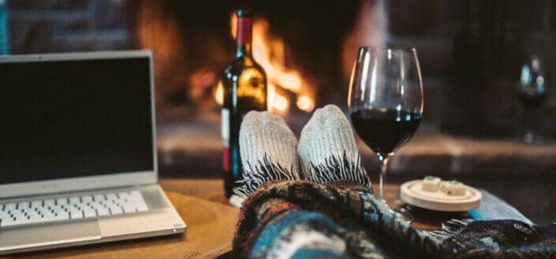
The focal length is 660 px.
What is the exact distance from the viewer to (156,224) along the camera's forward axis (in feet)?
2.63

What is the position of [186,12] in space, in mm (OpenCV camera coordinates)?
(-299, -384, 2158)

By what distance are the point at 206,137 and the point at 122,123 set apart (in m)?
1.09

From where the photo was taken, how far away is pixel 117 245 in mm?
767

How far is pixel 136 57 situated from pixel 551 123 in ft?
5.55

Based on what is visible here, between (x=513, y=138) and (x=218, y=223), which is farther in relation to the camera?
(x=513, y=138)

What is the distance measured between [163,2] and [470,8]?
3.20 ft

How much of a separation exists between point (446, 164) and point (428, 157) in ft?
0.21

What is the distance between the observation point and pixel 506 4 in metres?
2.12

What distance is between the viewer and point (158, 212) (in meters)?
0.85

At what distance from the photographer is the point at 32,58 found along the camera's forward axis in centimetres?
92

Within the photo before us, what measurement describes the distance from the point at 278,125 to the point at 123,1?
1.33 metres

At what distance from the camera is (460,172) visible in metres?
2.04

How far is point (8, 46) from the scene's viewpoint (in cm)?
205

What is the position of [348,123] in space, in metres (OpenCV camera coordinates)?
(0.09, -0.01, 0.86)

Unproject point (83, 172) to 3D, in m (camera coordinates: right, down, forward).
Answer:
(-0.28, 0.06, 0.96)

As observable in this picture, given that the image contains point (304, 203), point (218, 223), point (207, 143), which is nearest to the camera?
point (304, 203)

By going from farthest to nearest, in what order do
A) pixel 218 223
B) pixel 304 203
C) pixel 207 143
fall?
pixel 207 143 > pixel 218 223 > pixel 304 203

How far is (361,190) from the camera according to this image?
70 centimetres

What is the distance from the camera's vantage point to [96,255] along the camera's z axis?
0.74m

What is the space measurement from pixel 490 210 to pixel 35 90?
662 millimetres

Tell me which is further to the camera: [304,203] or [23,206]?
[23,206]

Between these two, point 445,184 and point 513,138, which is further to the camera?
point 513,138
